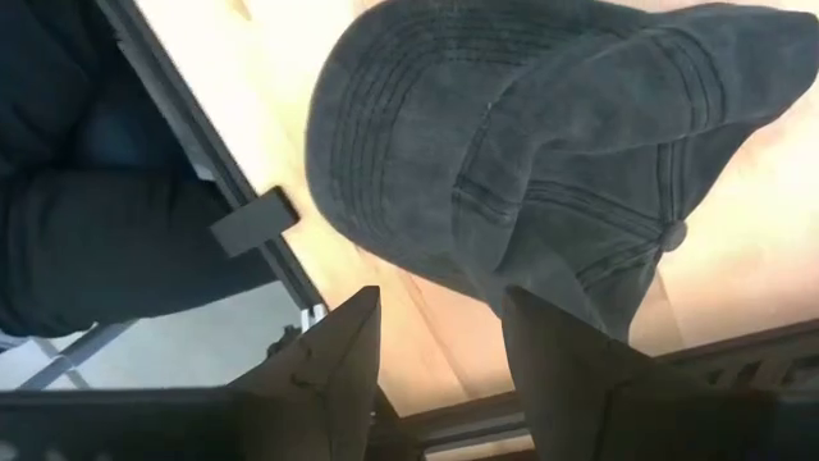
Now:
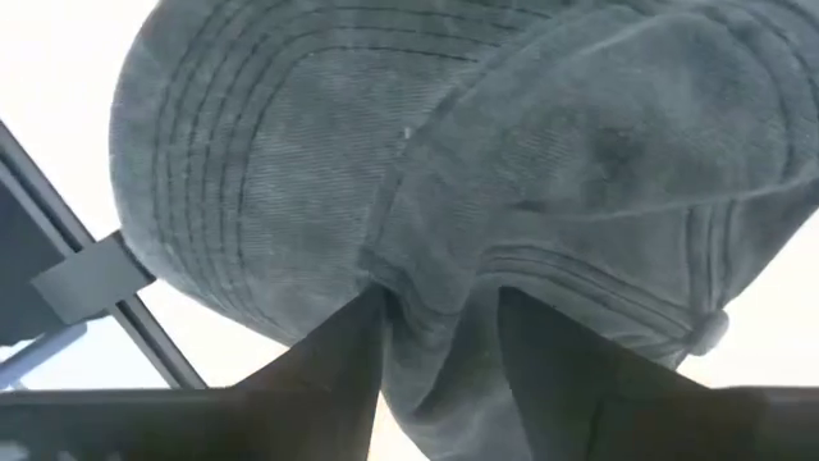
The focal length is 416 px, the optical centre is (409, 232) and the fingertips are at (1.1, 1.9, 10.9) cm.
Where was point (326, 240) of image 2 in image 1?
[437, 171]
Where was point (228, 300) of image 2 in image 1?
[365, 219]
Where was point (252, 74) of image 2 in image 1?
[398, 76]
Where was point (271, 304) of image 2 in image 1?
[396, 218]
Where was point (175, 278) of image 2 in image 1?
[332, 205]
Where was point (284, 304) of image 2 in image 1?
[404, 217]
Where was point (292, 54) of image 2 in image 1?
[421, 63]
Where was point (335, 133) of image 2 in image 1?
[446, 108]
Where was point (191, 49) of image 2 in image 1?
[361, 62]
